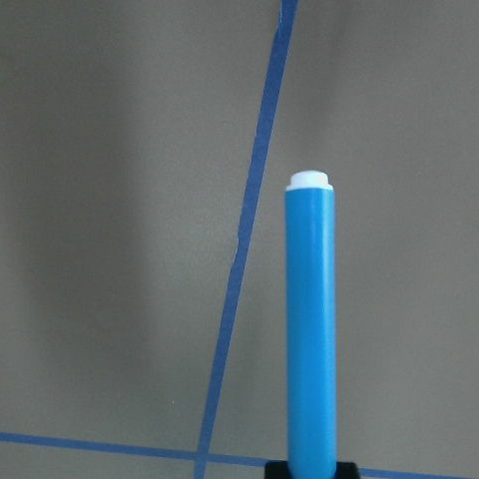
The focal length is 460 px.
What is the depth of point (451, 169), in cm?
31.6
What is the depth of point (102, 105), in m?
0.287
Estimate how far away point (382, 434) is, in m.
0.409
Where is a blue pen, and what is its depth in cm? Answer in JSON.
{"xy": [310, 330], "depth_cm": 12.4}
